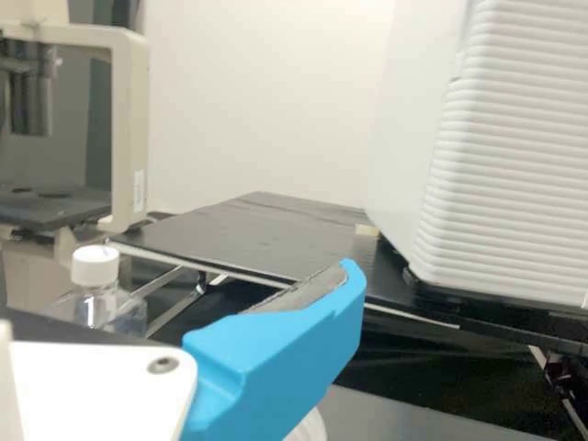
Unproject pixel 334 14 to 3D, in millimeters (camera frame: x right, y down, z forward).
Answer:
(99, -494, 999)

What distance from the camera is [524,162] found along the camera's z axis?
0.297 metres

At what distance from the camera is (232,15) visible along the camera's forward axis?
105.8 centimetres

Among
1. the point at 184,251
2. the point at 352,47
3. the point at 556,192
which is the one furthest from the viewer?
the point at 352,47

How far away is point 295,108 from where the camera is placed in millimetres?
1058

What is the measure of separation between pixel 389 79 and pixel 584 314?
0.375 metres

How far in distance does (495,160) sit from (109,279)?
1.147ft

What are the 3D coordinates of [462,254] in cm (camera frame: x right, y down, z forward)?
(12.9, 2.6, 31.9)

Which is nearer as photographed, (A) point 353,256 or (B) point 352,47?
(A) point 353,256

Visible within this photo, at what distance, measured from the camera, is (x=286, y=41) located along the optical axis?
103.7 cm

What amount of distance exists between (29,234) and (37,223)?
118mm

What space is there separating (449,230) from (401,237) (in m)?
0.091

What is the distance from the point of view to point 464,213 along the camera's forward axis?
1.022ft

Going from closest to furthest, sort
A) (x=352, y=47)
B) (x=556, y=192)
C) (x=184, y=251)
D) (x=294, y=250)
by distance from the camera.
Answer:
1. (x=556, y=192)
2. (x=184, y=251)
3. (x=294, y=250)
4. (x=352, y=47)

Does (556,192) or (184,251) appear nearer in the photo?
(556,192)

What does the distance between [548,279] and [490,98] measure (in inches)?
5.64

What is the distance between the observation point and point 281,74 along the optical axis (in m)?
1.051

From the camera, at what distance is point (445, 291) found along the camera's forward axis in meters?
0.350

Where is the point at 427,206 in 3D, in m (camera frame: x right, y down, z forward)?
(0.107, -0.011, 0.332)

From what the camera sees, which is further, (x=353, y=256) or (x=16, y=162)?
(x=16, y=162)

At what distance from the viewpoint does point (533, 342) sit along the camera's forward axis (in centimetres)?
36.6

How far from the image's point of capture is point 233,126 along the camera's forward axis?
1108 mm

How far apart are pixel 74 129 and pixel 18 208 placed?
2.522ft
